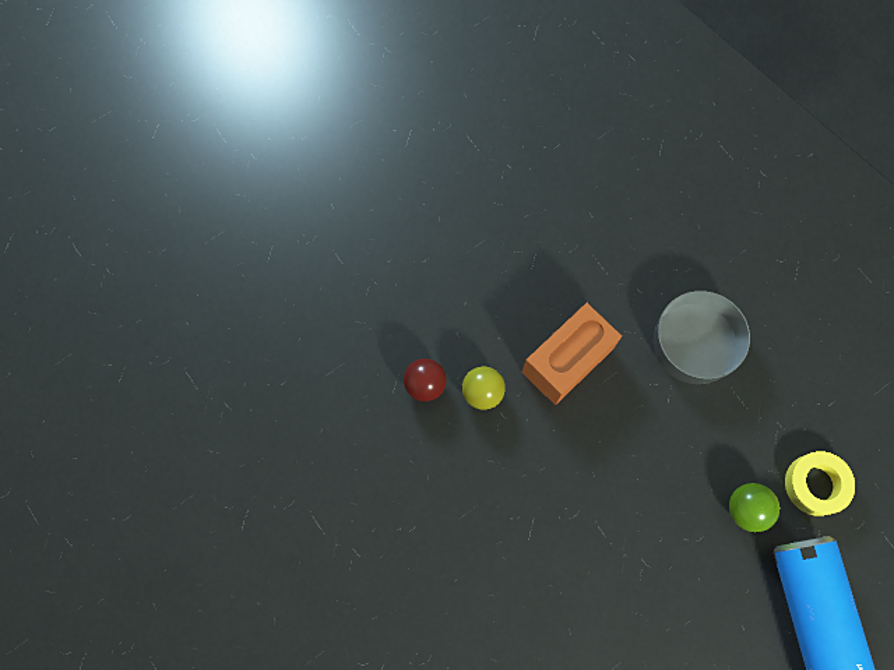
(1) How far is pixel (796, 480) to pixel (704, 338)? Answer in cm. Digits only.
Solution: 15.4
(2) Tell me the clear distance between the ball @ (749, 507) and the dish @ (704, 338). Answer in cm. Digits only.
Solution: 9.8
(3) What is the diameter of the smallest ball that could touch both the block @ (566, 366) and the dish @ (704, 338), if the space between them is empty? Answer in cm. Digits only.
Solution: 3.7
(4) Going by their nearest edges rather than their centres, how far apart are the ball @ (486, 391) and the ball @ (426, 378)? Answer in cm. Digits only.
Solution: 1.5
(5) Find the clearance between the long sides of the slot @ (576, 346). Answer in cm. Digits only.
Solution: 2.2
